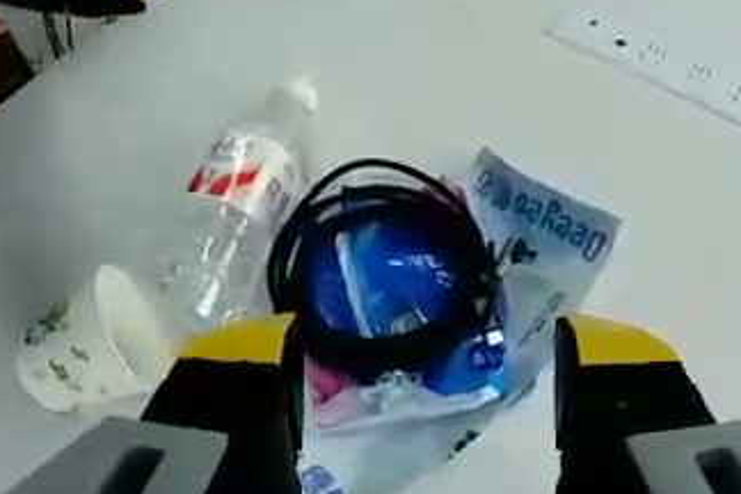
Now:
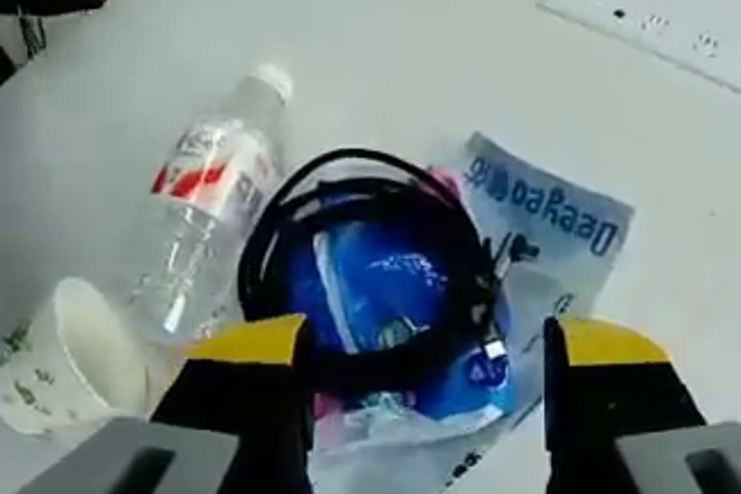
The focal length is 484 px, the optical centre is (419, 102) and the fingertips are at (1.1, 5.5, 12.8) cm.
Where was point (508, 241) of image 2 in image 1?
[510, 245]
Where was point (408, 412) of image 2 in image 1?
[416, 389]
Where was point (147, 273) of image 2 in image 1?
[180, 263]
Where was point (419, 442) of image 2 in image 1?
[425, 418]
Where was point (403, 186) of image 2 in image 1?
[418, 193]
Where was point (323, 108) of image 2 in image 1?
[343, 119]
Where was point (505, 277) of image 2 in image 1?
[505, 276]
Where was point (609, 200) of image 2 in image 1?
[600, 212]
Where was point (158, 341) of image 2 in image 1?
[188, 327]
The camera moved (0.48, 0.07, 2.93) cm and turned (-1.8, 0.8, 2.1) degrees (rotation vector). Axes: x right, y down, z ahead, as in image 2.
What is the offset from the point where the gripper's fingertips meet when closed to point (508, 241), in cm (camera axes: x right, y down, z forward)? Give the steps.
Same point in image 1: (510, 245)
Lens distortion: too large to triangulate
Depth ≈ 20.9 cm
Right of the camera ≈ 4.0 cm
Down from the camera ≈ 6.3 cm
From the fingertips = (right, down, depth) - fingertips = (4.0, 6.3, 20.9) - (1.1, 5.5, 12.8) = (2.9, 0.8, 8.1) cm
Between the fingers? no
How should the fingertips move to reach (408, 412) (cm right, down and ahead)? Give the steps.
Same point in image 1: (416, 389)
Lens distortion: too large to triangulate
Depth ≈ 14.9 cm
Right of the camera ≈ -0.4 cm
Down from the camera ≈ 11.3 cm
From the fingertips = (right, down, depth) - fingertips = (-0.4, 11.3, 14.9) - (1.1, 5.5, 12.8) = (-1.5, 5.8, 2.1) cm
Between the fingers? no
